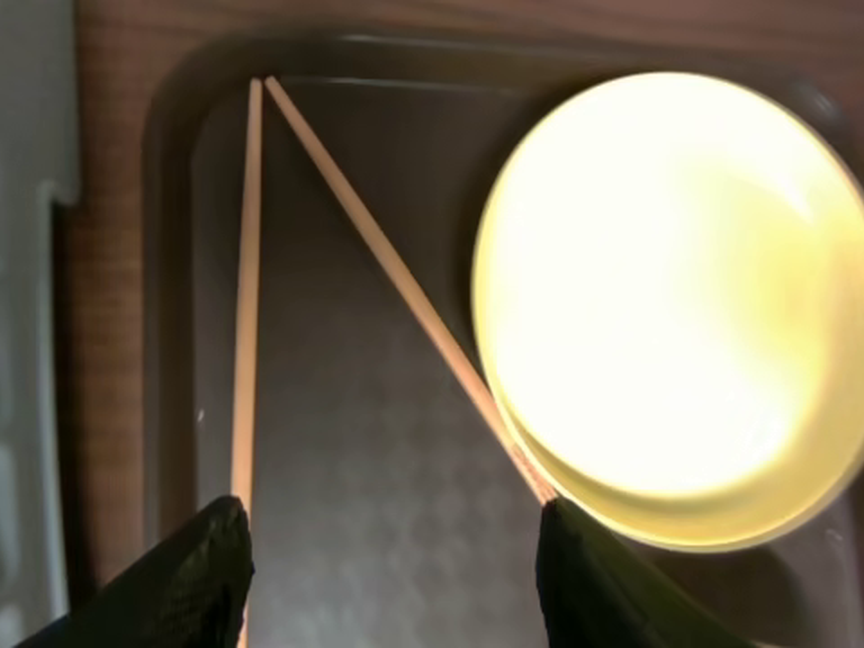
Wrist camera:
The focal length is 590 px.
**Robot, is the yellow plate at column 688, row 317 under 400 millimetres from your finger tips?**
yes

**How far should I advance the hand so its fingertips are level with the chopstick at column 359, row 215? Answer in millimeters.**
about 151 millimetres

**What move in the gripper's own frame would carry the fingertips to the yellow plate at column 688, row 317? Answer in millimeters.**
right by 129 millimetres, then down by 34 millimetres, then forward by 153 millimetres

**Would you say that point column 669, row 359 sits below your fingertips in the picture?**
no

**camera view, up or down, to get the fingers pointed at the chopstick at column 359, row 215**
up

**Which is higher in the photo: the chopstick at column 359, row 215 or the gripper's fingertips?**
the chopstick at column 359, row 215

